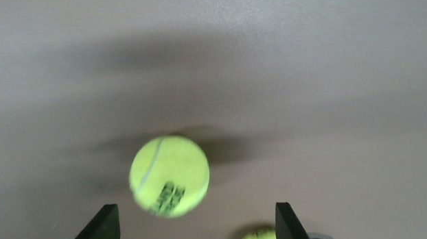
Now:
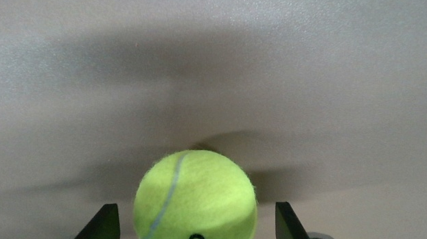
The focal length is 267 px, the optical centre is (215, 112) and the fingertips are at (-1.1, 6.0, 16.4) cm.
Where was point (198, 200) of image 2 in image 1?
[170, 165]
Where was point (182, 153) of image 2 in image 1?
[164, 136]
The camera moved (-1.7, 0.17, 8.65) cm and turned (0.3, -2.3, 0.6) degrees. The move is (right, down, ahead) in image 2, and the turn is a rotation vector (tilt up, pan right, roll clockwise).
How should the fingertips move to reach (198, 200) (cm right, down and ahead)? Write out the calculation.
In image 1: (170, 165)
Lens distortion: small
Without the rotation = (170, 165) rotated by (-0.3, 2.3, -0.6) degrees = (181, 167)
Shift in y = 167 − 200 = -33 px
Pixels from centre = 167 − 112 = 55 px
Depth = (focal length × move down − pixels from centre × move ahead) / shift = (267 × 0.17 − 55 × 8.65) / (-33) = (45.39 − 475.75) / (-33) = -430.36 / (-33) = 13.0 cm
Right of the camera = (x − centre x) × depth / focal length = (198 − 215) × 13.0 / 267 = -0.8 cm
Down from the camera = (y − centre y) × depth / focal length = (200 − 112) × 13.0 / 267 = 4.3 cm
From the fingertips = (right, down, depth) − fingertips = (-0.8, 4.3, 13.0) − (-1.1, 6.0, 16.4) = (0.3, -1.7, -3.4) cm
Between the fingers? no
